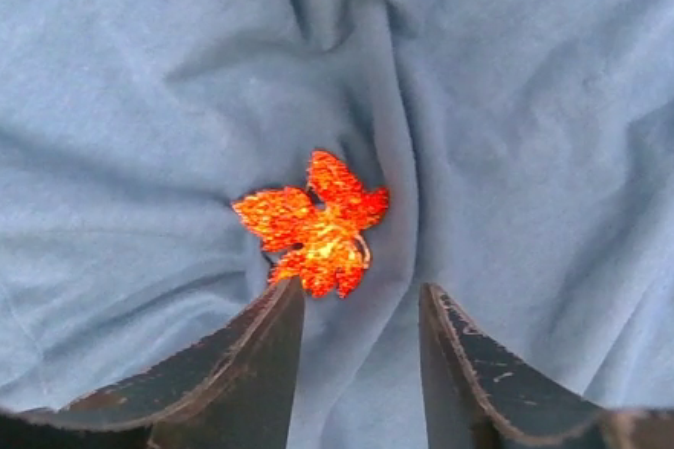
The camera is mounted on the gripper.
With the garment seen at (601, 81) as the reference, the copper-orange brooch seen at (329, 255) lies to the left in the picture.
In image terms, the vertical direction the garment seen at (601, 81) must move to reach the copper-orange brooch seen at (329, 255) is down.
